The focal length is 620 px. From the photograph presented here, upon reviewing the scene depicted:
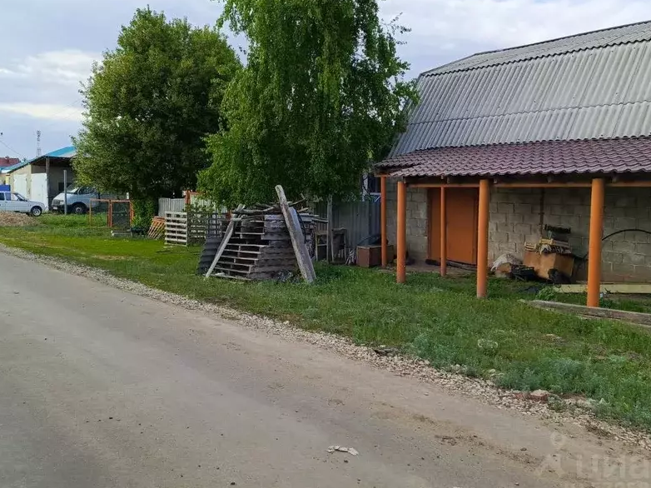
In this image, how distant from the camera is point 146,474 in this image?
174 inches

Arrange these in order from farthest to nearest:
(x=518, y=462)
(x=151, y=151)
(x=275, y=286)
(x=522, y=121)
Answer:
(x=151, y=151) > (x=522, y=121) > (x=275, y=286) > (x=518, y=462)

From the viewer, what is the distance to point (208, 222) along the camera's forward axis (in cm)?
2200

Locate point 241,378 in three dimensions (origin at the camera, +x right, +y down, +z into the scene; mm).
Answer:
(-897, 1430, 6679)

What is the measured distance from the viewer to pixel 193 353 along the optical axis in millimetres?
7695

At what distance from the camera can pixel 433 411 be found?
577 centimetres

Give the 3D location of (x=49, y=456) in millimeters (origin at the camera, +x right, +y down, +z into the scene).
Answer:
(-2046, 1578, 4720)

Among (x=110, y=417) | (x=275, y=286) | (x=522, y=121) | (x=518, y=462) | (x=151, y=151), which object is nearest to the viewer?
(x=518, y=462)

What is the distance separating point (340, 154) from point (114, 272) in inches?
250

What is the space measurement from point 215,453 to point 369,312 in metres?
5.40

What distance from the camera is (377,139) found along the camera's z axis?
17328 millimetres

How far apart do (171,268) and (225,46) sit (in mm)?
14996

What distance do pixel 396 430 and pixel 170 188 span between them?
895 inches

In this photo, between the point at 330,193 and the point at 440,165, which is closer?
the point at 440,165

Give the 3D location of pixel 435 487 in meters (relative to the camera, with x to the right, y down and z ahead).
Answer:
(0.76, 1.67, 4.26)

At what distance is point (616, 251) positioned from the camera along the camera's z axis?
13.3m

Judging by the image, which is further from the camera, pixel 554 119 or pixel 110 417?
pixel 554 119

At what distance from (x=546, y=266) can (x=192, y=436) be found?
10.4m

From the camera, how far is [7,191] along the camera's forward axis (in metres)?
40.3

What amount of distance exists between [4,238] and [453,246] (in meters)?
17.2

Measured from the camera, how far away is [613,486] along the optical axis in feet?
14.1

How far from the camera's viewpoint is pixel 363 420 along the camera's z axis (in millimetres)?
5518

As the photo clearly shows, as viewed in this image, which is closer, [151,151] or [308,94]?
[308,94]
